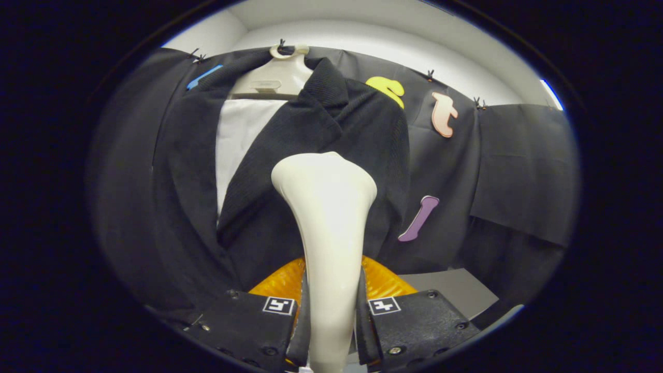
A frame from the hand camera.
Which is closer to the camera if you compare the white garment steamer @ column 329, row 228 and the black jacket @ column 331, row 124? Tell me briefly. -> Pretty sure it's the white garment steamer.
How far is the black jacket @ column 331, row 124 from the white garment steamer @ column 329, row 228, in m? No need to be exact. Tell me briefly. -> About 0.12 m apart.
I'd like the distance from the camera to the white shirt panel @ column 240, row 140. Answer in m. No need to be exact. Tell me briefly. -> About 0.17 m from the camera.
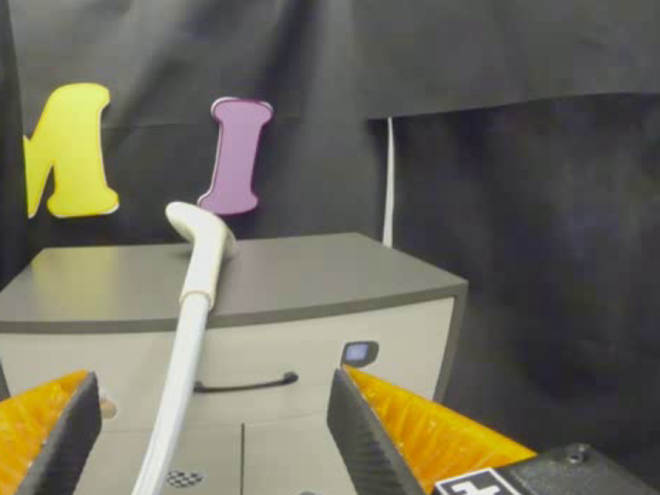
Which is closer to the camera if you compare the spot at column 97, row 347 and the garment steamer @ column 201, row 242? Tell me briefly. -> Pretty sure it's the spot at column 97, row 347.
How far is the garment steamer @ column 201, row 242 from the grey cabinet @ column 295, row 391, in m? No need to be exact. Tell me briefly. -> About 0.22 m apart.
I'd like the distance from the camera to the grey cabinet @ column 295, row 391. Answer in m. No need to be exact. Tell me briefly. -> About 0.51 m from the camera.
